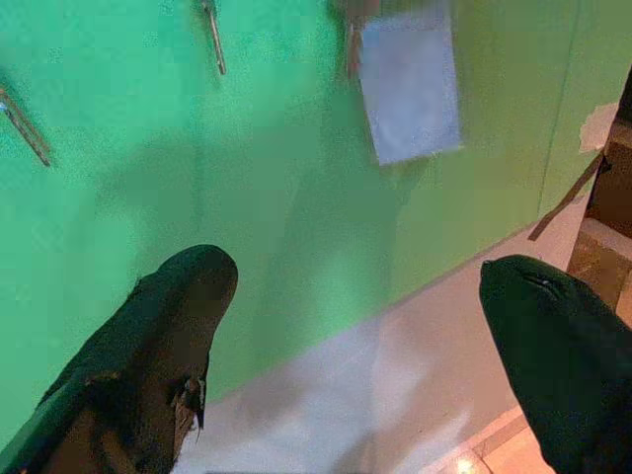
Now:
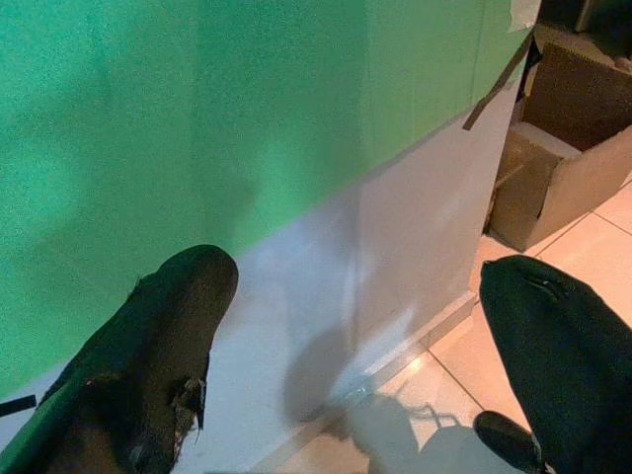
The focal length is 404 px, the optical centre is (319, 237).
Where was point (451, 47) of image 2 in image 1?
[520, 170]
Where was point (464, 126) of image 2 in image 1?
[530, 237]
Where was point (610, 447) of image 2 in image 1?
on the gripper
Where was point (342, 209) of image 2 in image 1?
[402, 315]
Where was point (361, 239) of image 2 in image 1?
[419, 343]
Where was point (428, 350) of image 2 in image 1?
[482, 460]
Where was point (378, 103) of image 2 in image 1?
[446, 220]
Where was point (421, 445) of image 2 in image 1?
out of view
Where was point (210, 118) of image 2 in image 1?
[291, 236]
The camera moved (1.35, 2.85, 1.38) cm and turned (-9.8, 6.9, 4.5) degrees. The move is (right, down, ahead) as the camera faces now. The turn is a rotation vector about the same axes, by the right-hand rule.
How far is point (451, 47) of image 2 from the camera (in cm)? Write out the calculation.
In image 1: (520, 170)
Lens distortion: small
With the camera's turn undone = (520, 170) rotated by (9.8, -6.9, -4.5) degrees = (462, 88)
Disparity in y = 88 - 47 = 41 px
Pixels from centre = 88 - 237 = -149 px
Depth = (focal length × move down - pixels from centre × move ahead) / disparity = (404 × 2.85 - (-149) × 1.38) / 41 = (1151.4 - (-205.62)) / 41 = 1357.02 / 41 = 33.1 cm
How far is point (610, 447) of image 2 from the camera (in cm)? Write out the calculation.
In image 1: it moves with the camera, so can't triangulate
Depth by eye ≈ 6.1 cm
